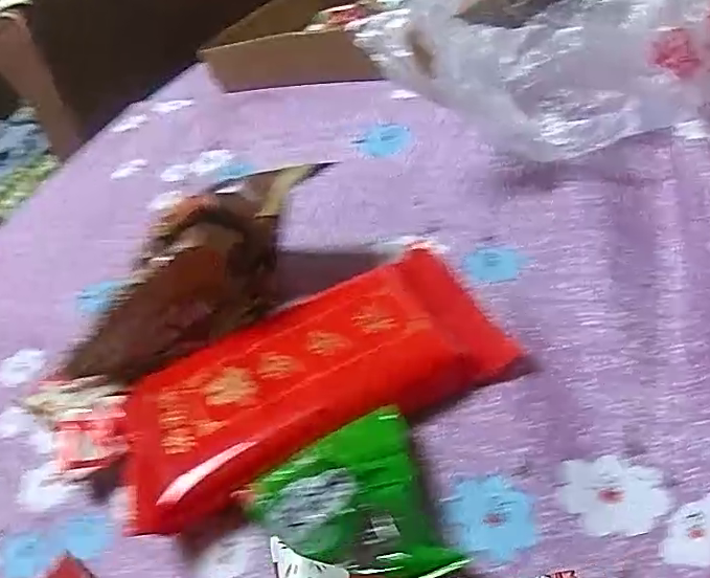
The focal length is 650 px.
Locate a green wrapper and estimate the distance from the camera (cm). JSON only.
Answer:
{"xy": [349, 489], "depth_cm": 14.0}

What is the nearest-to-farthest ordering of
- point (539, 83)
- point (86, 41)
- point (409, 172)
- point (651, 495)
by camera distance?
point (651, 495) → point (539, 83) → point (409, 172) → point (86, 41)

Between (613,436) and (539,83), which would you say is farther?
(539,83)

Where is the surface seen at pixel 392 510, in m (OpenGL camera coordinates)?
(0.008, -0.048, -0.135)

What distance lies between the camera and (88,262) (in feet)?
1.00

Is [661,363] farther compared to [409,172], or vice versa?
[409,172]

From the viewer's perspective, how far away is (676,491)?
0.12m

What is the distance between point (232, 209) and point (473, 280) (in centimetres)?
8.0

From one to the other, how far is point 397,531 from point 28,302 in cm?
24.6

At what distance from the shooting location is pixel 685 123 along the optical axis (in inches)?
8.53

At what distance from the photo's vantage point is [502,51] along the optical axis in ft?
0.74

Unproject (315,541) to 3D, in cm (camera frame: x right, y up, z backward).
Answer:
(-0.9, -5.5, -13.4)

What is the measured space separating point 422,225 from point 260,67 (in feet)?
0.75

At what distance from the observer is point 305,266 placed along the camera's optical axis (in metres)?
0.23

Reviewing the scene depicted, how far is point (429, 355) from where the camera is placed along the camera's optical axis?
0.17m

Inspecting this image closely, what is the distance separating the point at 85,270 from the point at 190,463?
0.582 feet

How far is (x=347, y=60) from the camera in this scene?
36.2 cm

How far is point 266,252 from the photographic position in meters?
0.21
